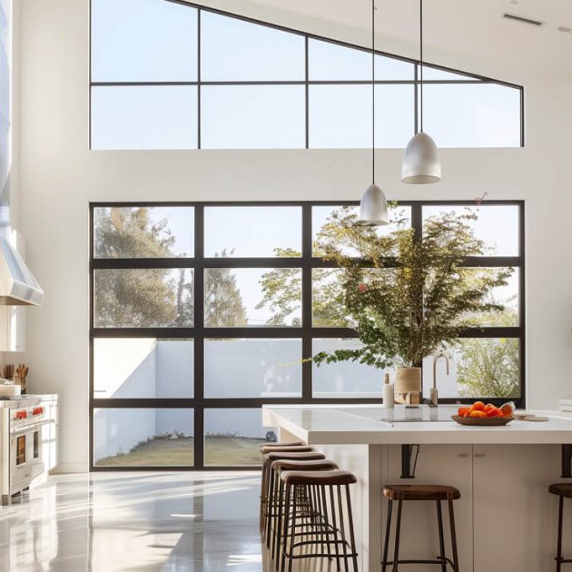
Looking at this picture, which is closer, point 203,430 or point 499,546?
point 499,546

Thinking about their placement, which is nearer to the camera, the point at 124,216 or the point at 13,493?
the point at 13,493

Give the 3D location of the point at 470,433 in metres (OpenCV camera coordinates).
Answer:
(0.86, 0.69, 4.25)

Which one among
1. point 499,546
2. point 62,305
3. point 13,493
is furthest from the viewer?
point 62,305

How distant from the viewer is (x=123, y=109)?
9.95m

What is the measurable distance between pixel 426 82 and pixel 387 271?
3.02 m

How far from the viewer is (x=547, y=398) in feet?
32.1

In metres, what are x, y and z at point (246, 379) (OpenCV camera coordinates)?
(-0.43, 1.01, 9.78)

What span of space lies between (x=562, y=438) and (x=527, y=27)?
5.47m

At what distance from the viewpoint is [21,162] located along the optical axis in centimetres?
975

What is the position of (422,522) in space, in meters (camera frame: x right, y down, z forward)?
(0.67, 1.17, 4.47)

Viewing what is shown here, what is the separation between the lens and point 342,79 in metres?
10.1

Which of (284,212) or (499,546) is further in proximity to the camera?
(284,212)

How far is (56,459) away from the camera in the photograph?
9.47 m

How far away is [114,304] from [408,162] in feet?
17.3

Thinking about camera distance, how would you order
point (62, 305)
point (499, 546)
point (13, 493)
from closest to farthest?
point (499, 546) < point (13, 493) < point (62, 305)

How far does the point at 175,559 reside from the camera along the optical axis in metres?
5.32

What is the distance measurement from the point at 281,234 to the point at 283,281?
1.70ft

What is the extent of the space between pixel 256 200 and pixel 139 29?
7.60ft

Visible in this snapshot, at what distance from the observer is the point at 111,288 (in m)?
9.78

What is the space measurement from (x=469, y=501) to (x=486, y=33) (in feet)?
19.2

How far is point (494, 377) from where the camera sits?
985 cm

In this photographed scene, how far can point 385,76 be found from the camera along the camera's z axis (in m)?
10.1
